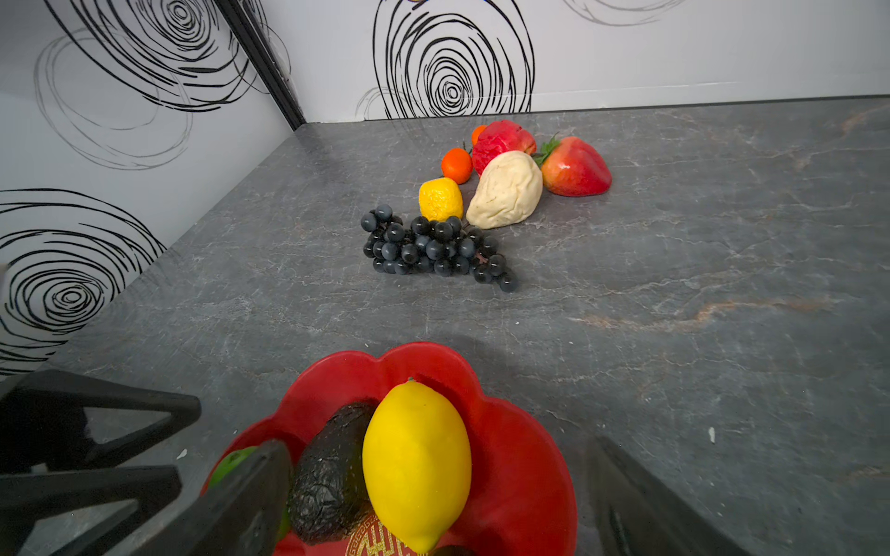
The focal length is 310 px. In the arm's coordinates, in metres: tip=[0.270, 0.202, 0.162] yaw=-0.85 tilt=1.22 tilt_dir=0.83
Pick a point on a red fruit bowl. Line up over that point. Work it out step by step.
Red fruit bowl: at (517, 518)
Going straight down, the gripper lands at: (499, 518)
Offset right in the picture ≈ 0.012 m
Offset up in the picture ≈ -0.001 m
Picture right, in the arm's axes = (cos(yaw), sin(yaw)) = (cos(-0.85), sin(-0.85)) = (0.660, -0.751)
Picture up, in the arm's axes = (-sin(yaw), cos(yaw)) = (0.751, 0.660)
Move = offset right · picture right + offset up · picture up = 0.012 · (0.660, -0.751) + (-0.001) · (0.751, 0.660) = (0.007, -0.010) m
New position = tip + move = (0.270, 0.202) + (0.007, -0.010) = (0.277, 0.192) m
Length of the move = √(0.007² + (-0.010)²) = 0.012 m
Lined up to begin with (within 0.02 m)? 0.012 < 0.02, so yes
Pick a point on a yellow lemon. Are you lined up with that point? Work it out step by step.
Yellow lemon: at (415, 454)
Going straight down, the gripper lands at: (499, 518)
Offset right in the picture ≈ -0.038 m
Offset up in the picture ≈ 0.023 m
Picture right, in the arm's axes = (cos(yaw), sin(yaw)) = (cos(-0.85), sin(-0.85)) = (0.660, -0.751)
Picture up, in the arm's axes = (-sin(yaw), cos(yaw)) = (0.751, 0.660)
Move = offset right · picture right + offset up · picture up = -0.038 · (0.660, -0.751) + 0.023 · (0.751, 0.660) = (-0.008, 0.044) m
New position = tip + move = (0.270, 0.202) + (-0.008, 0.044) = (0.262, 0.246) m
Length of the move = √((-0.008)² + 0.044²) = 0.045 m
Lined up (within 0.02 m)? 0.045 ≥ 0.02, so no
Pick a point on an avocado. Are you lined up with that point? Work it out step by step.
Avocado: at (329, 502)
Going straight down, the gripper lands at: (499, 518)
Offset right in the picture ≈ -0.097 m
Offset up in the picture ≈ 0.004 m
Picture right, in the arm's axes = (cos(yaw), sin(yaw)) = (cos(-0.85), sin(-0.85)) = (0.660, -0.751)
Picture up, in the arm's axes = (-sin(yaw), cos(yaw)) = (0.751, 0.660)
Move = offset right · picture right + offset up · picture up = -0.097 · (0.660, -0.751) + 0.004 · (0.751, 0.660) = (-0.061, 0.075) m
New position = tip + move = (0.270, 0.202) + (-0.061, 0.075) = (0.209, 0.277) m
Length of the move = √((-0.061)² + 0.075²) = 0.097 m
Lined up (within 0.02 m)? 0.097 ≥ 0.02, so no
